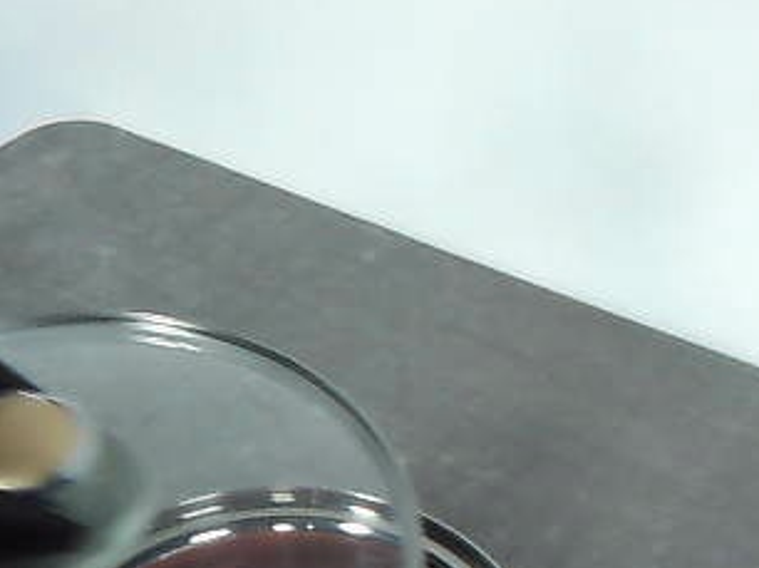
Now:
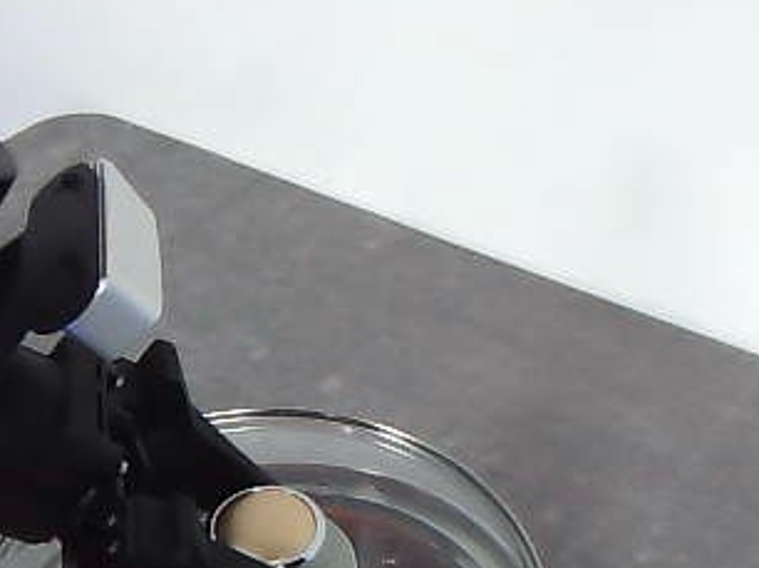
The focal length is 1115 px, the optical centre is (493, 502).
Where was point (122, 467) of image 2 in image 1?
moved
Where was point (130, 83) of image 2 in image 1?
[125, 92]
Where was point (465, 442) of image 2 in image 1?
[464, 459]
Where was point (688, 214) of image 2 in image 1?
[690, 226]
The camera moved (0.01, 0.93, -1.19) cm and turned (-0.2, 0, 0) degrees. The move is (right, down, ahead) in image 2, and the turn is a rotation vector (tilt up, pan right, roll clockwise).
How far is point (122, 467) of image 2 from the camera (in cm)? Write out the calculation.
Same point in image 1: it moved, so can't triangulate
Depth: about 38.5 cm
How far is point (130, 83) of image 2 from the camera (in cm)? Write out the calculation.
Same point in image 1: (125, 92)
Lens distortion: small
With the camera's turn undone = (125, 92) rotated by (0.2, 0, 0) degrees = (125, 88)
Disparity in x = 125 - 130 = -5 px, too small to triangulate
Depth: about 98.0 cm
